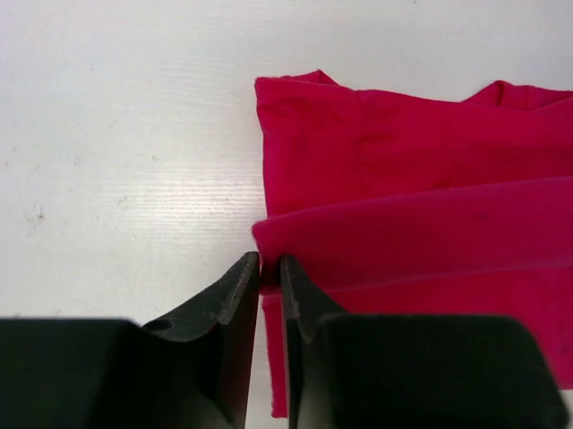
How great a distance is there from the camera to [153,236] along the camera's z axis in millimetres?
253

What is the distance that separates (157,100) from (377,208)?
0.185m

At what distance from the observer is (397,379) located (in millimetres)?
37

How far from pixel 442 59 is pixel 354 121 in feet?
0.304

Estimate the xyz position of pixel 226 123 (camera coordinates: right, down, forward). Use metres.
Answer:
(-0.042, -0.070, 0.255)

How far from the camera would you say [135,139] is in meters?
0.253

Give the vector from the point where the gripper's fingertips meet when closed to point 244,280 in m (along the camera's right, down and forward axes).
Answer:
(-0.008, 0.004, -0.030)

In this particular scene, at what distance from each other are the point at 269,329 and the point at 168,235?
0.099m

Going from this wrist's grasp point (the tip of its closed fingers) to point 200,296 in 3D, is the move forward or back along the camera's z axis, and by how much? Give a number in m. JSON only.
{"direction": "back", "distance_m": 0.054}

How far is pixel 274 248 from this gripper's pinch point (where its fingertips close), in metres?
0.005

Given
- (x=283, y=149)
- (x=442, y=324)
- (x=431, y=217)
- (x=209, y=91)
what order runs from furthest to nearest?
(x=209, y=91) > (x=283, y=149) > (x=431, y=217) > (x=442, y=324)

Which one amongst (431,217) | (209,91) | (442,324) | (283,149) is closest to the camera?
(442,324)

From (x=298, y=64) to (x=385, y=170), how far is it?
10.1cm

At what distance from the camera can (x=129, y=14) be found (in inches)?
9.98

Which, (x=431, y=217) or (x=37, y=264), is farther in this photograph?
(x=37, y=264)

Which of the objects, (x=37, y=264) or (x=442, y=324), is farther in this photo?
(x=37, y=264)

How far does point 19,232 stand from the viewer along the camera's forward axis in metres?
0.249

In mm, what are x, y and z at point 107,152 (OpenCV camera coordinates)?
(-127, -49, 252)

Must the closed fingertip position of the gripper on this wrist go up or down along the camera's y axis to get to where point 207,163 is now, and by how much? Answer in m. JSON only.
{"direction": "up", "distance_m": 0.058}

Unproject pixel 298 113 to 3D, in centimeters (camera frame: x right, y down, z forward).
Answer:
(1.0, -7.3, 23.7)

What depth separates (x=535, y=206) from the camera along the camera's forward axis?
6.48 inches

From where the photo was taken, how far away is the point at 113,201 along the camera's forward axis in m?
0.252

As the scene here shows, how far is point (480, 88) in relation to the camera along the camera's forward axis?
26.3 cm

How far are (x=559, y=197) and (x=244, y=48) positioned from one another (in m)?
0.218

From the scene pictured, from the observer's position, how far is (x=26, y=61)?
25.0 cm

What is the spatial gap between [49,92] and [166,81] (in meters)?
0.085

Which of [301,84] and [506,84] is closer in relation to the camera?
[301,84]
